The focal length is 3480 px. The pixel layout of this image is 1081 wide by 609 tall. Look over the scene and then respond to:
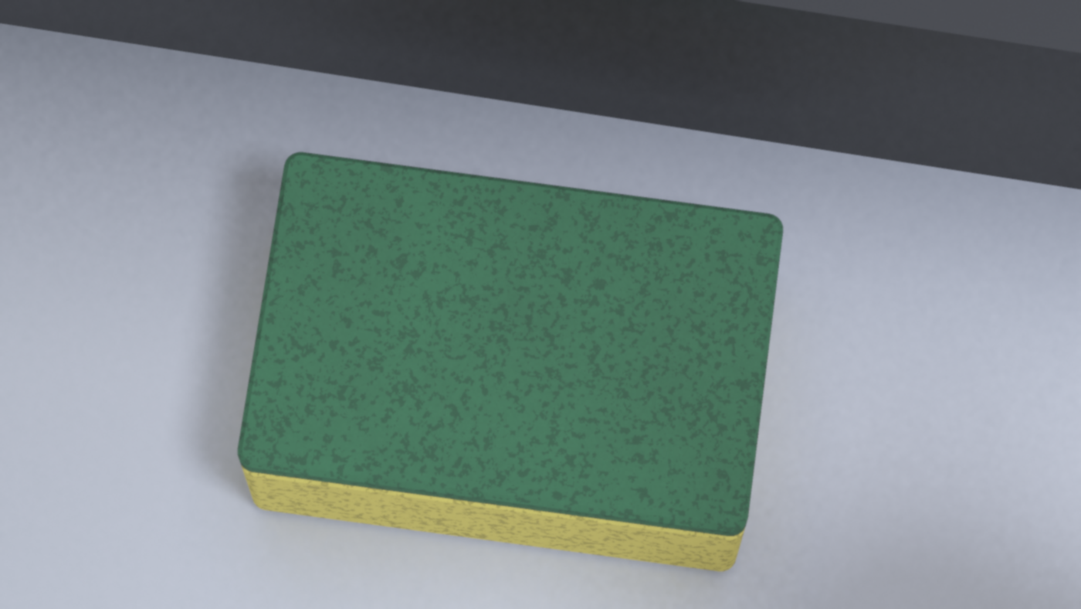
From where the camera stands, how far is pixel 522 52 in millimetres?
674

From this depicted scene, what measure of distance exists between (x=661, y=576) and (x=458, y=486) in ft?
0.184

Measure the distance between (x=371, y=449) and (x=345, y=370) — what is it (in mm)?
16

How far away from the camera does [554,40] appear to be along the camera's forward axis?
0.665 m

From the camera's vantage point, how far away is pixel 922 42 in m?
0.635

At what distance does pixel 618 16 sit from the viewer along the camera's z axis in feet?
2.123

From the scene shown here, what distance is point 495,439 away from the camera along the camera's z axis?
0.644 meters

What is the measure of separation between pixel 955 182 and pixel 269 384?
14.9 centimetres

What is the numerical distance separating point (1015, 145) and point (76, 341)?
18.9 centimetres

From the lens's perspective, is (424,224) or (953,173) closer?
(424,224)

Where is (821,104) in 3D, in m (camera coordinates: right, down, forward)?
(0.055, -0.039, 0.675)

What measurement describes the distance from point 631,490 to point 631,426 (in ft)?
0.040

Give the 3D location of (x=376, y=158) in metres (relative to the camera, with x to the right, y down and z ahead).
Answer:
(-0.033, -0.029, 0.700)

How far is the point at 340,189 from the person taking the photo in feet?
2.155

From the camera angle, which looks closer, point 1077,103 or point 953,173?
point 1077,103

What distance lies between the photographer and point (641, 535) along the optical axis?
2.145 ft

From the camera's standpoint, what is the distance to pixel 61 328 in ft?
2.264

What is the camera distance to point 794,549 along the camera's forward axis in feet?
2.226

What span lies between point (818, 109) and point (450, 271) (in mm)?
82

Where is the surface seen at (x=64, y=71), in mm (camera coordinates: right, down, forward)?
(-96, -47, 705)
